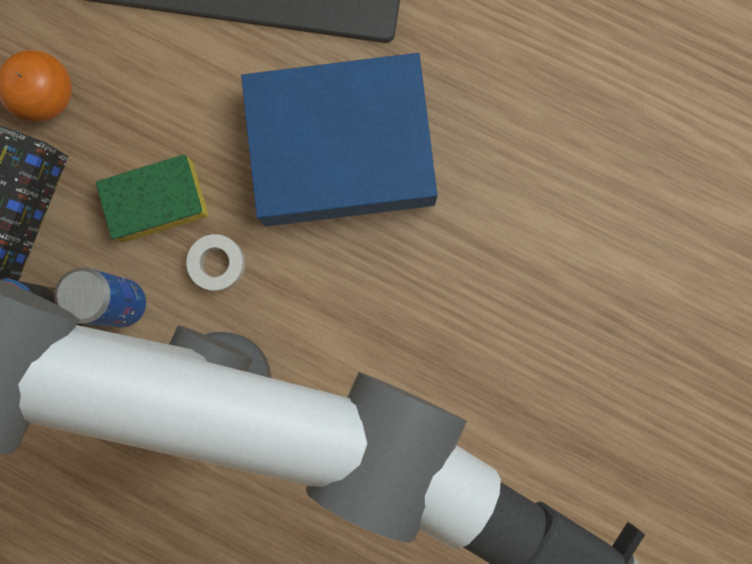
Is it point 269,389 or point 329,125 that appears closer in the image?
point 269,389

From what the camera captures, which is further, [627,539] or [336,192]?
[336,192]

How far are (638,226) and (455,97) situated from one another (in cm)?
24.2

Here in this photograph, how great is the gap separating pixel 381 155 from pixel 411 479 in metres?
0.45

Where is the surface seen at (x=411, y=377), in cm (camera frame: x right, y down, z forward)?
(3.8, 10.2, 98.3)

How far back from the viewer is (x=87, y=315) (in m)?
0.86

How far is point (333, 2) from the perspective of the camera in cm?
100.5

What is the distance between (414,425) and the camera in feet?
1.83

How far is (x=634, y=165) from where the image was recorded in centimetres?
99.6

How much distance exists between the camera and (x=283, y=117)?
0.94 meters

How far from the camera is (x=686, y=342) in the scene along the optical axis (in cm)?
98.0

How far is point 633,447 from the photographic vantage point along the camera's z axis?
3.189 ft

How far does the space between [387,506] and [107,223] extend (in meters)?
0.54

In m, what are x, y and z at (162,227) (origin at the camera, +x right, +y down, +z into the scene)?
(-0.229, -0.058, 0.985)

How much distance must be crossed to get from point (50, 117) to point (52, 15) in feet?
0.42

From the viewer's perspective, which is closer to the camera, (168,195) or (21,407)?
(21,407)

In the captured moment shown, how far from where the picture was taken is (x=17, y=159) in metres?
0.94
